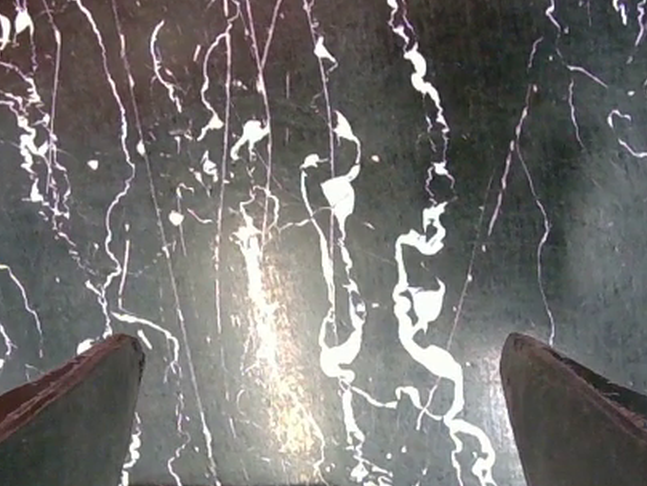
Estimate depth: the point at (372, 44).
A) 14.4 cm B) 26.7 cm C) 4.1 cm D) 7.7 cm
B
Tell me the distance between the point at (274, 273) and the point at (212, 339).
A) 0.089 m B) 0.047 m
B
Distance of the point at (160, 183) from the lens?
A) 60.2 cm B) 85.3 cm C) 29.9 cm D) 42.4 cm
C
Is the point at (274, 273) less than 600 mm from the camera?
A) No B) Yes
B
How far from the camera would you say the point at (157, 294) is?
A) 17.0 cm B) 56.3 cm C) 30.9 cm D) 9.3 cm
C
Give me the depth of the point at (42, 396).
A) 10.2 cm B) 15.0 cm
A
